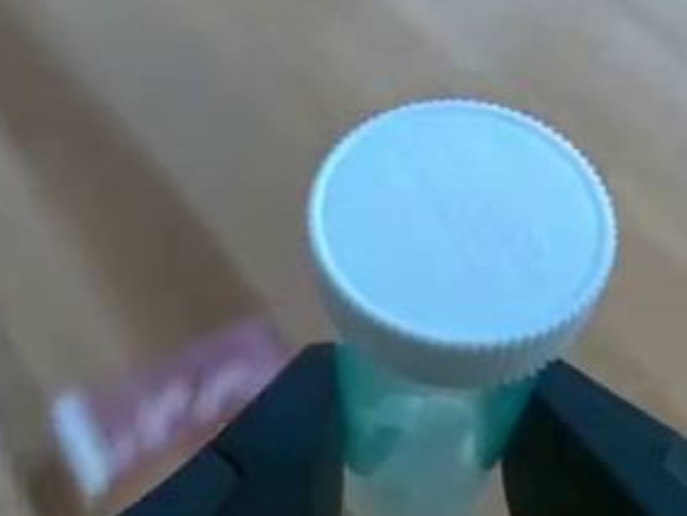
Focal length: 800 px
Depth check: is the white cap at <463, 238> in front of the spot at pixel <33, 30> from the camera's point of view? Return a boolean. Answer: true
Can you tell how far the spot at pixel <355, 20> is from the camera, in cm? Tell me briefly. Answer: 34.6 cm, roughly.
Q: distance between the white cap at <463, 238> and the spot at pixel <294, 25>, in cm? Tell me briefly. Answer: Around 29.4 cm, point to point.
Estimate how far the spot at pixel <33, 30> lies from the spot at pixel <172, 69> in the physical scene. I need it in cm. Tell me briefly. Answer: Roughly 6.4 cm.
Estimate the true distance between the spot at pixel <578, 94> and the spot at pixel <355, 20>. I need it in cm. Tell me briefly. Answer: 10.1 cm
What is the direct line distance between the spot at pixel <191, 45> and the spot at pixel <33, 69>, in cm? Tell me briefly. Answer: Straight line: 6.4 cm.
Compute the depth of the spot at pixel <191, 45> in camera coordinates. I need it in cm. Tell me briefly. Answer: I'd say 33.0 cm.
